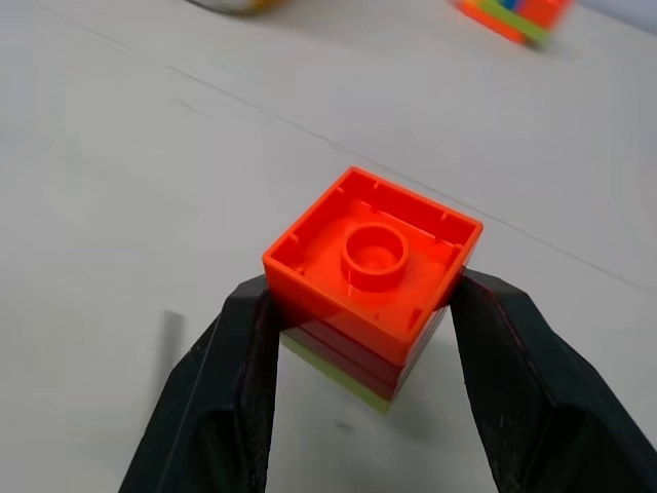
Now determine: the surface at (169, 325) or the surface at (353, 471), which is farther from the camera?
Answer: the surface at (169, 325)
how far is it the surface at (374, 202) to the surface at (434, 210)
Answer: 0.6 in
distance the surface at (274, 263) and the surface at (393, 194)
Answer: 1.4 in
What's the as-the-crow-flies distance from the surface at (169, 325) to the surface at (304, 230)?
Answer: 2.9 in
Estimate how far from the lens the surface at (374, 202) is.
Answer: 4.0 in
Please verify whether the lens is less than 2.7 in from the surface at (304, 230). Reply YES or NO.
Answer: NO
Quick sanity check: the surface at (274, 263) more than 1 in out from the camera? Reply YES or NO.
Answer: YES
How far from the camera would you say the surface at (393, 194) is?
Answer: 3.8 in
